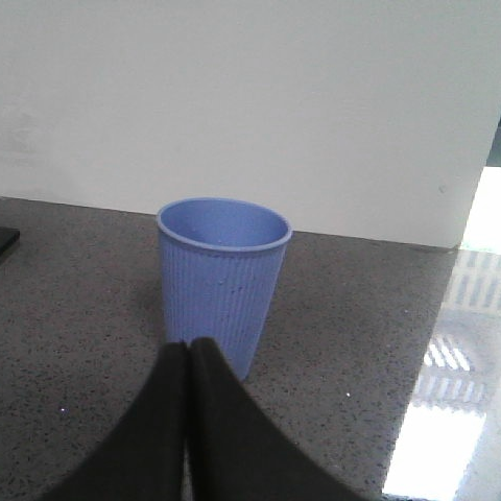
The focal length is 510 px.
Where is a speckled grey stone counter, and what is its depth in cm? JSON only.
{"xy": [42, 365], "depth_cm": 33.5}
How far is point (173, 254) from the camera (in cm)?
28.2
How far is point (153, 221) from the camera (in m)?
0.569
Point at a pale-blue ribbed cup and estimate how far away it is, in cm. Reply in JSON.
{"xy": [223, 276], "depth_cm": 27.2}
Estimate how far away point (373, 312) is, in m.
0.431
